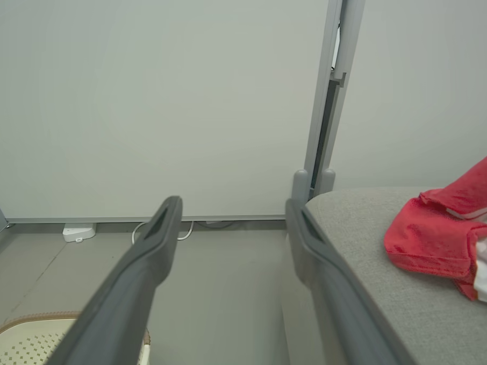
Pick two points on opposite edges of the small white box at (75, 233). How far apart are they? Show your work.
Actual size: about 9.8 cm
Edges: (63, 233), (95, 233)
Size in the image = 95 - 63 = 32 px
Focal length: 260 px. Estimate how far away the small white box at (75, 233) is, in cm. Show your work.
Depth = focal length * actual size / size in the image = 260 * 9.8 / 32 = 79.6 cm
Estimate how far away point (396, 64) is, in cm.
60.8
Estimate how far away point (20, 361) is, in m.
0.468
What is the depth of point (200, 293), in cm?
68.9
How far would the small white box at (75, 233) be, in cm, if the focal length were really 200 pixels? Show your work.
Depth = focal length * actual size / size in the image = 200 * 9.8 / 32 = 61.3 cm
